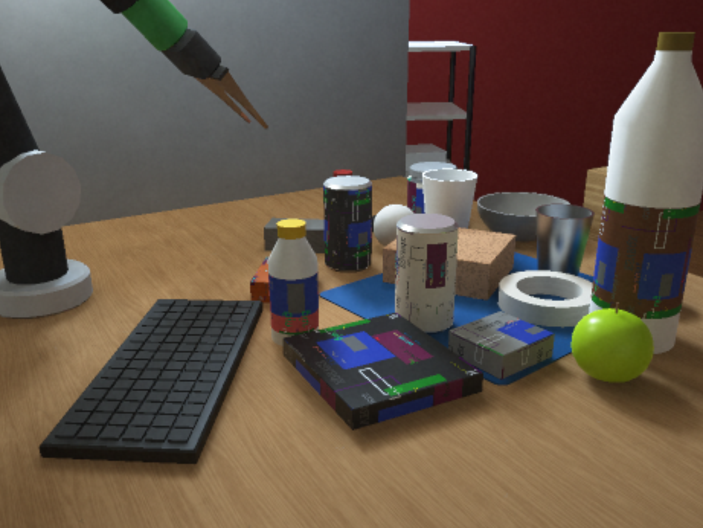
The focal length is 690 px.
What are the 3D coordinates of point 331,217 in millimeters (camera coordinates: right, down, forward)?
(-27, -62, 920)

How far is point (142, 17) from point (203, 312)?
0.41 m

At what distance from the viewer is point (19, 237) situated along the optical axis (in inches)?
31.12

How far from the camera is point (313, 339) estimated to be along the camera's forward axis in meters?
0.70

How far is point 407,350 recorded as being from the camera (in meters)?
0.68

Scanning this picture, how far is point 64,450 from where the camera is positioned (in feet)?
1.78

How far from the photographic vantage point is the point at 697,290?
87.9cm

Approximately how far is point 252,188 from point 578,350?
80.7cm

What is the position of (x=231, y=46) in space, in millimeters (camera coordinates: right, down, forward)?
(-214, -385, 1212)

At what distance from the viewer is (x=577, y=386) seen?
0.66m

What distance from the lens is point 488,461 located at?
54.9cm

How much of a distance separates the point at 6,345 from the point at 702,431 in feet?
2.27

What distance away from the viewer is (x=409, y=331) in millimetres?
717

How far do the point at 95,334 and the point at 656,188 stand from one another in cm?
60.4

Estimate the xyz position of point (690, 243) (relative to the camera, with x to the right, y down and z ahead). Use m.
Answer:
(0.331, -0.020, 0.686)

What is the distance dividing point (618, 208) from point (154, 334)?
19.36 inches

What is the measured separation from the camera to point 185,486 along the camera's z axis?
51.8 centimetres
